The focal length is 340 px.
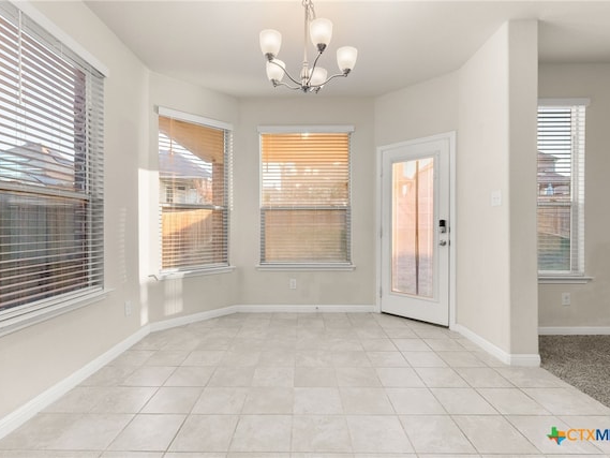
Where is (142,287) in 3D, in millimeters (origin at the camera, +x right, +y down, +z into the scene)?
(-1579, 571, 3268)

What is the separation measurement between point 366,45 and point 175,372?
3075 millimetres

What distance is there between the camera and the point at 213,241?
400cm

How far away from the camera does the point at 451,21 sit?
268cm

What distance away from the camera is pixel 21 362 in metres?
1.84

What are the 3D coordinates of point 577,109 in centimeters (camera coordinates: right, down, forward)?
(268, -117, 345)

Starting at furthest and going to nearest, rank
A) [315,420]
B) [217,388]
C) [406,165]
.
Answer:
[406,165]
[217,388]
[315,420]

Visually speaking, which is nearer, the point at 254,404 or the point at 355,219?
the point at 254,404

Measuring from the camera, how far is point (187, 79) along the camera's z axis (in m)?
3.62

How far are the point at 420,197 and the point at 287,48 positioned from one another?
209 cm

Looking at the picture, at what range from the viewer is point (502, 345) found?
2779 millimetres

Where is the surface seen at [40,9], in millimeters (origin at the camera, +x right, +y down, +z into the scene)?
(-1557, -1291, 1968)

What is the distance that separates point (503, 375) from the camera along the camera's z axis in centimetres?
249

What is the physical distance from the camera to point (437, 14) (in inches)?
102

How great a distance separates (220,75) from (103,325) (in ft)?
8.57

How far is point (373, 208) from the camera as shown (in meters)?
4.25

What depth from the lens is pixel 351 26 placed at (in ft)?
8.85

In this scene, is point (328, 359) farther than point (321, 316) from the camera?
No

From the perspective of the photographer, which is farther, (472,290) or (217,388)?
(472,290)

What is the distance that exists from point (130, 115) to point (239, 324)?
2331 millimetres

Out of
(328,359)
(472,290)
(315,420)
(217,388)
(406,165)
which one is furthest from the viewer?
(406,165)

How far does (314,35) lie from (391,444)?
2.30m

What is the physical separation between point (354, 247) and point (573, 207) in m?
2.24
